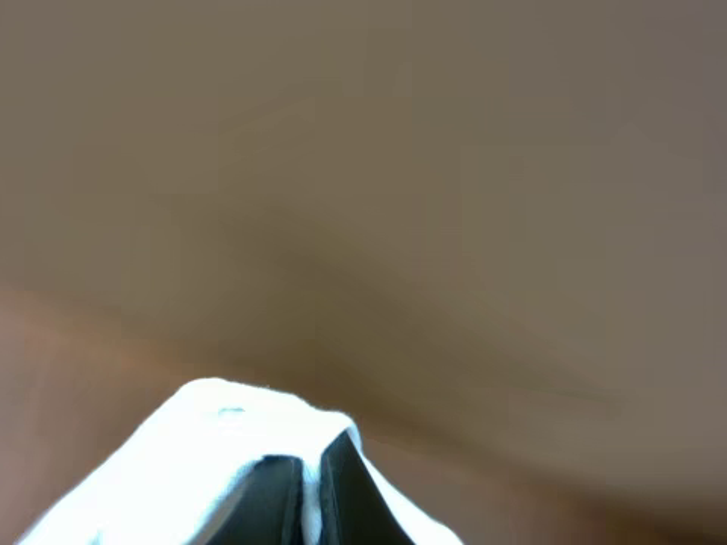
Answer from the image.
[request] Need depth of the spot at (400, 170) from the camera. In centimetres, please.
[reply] 30.9 centimetres or so.
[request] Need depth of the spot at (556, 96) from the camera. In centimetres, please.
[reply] The depth is 26.8 centimetres.
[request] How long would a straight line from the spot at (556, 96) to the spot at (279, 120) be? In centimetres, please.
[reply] roughly 15.1 centimetres
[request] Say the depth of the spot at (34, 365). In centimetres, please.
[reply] Approximately 43.2 centimetres.
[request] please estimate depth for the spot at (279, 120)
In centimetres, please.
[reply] I'd say 28.4 centimetres.
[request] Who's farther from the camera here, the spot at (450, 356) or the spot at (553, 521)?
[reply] The spot at (553, 521), by depth.
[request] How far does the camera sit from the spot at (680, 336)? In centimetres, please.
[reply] Roughly 43.0 centimetres from the viewpoint.
